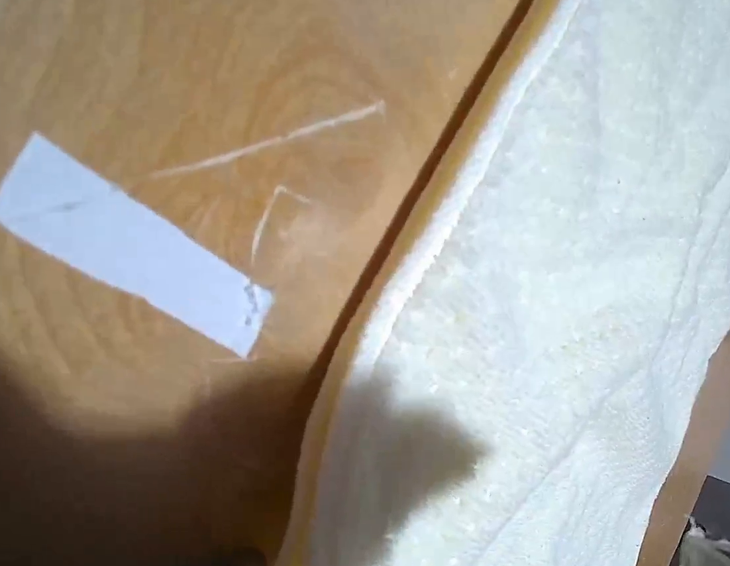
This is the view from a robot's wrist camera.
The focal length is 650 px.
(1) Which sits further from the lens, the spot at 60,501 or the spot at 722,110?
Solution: spot at 722,110
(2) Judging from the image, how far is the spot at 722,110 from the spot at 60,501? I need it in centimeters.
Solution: 24.8
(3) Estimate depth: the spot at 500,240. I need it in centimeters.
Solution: 13.2
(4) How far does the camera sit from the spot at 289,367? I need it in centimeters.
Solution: 11.3
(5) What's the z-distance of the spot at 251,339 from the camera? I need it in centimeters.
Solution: 10.5
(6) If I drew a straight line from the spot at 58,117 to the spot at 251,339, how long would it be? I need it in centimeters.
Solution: 4.3
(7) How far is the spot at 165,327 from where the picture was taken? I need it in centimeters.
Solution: 9.3
